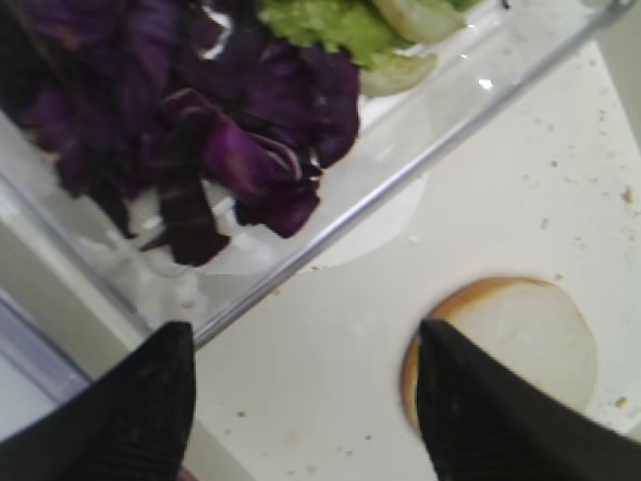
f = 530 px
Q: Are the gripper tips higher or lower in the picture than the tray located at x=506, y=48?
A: lower
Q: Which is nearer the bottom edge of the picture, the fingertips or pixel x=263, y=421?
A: pixel x=263, y=421
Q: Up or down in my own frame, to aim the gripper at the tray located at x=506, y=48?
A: up
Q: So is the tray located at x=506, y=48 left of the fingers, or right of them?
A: right
